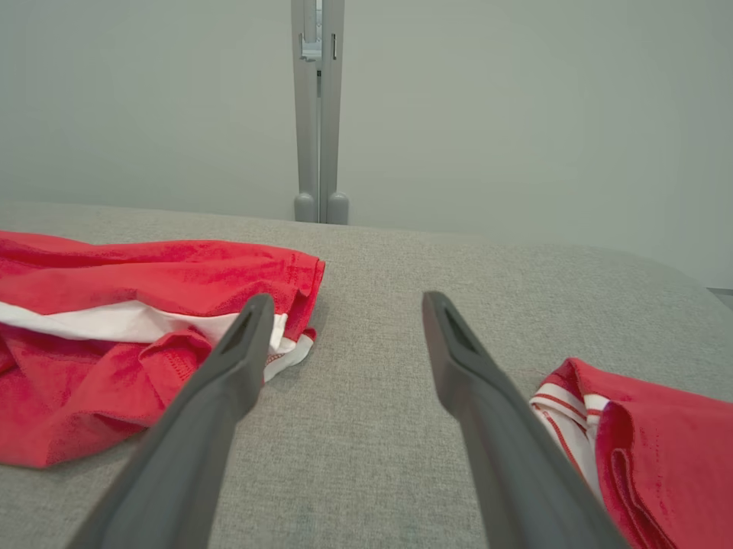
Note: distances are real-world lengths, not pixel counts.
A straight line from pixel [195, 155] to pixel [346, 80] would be 11.6 inches long.
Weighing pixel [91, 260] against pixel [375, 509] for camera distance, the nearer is pixel [375, 509].
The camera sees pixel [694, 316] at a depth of 12.9 inches.
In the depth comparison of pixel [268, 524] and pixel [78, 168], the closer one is pixel [268, 524].
